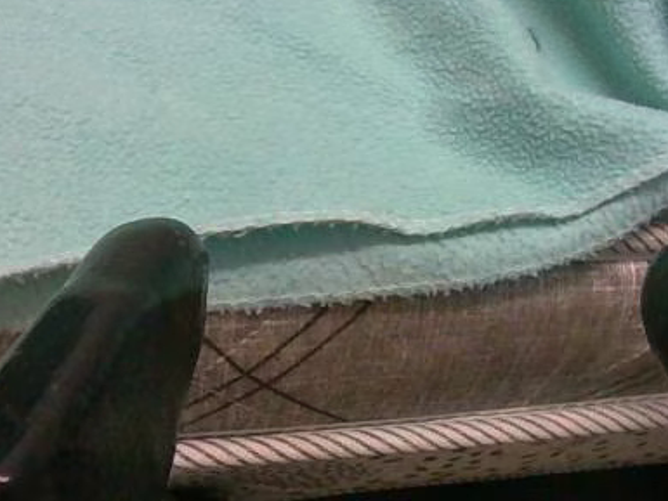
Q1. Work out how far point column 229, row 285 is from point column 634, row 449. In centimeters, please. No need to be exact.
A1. 21

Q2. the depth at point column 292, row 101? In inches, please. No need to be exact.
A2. 8

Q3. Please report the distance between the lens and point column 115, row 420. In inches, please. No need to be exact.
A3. 3

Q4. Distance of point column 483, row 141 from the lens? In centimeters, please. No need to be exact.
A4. 19

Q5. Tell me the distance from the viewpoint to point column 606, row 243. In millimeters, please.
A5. 185

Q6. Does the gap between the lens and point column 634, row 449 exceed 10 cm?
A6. yep

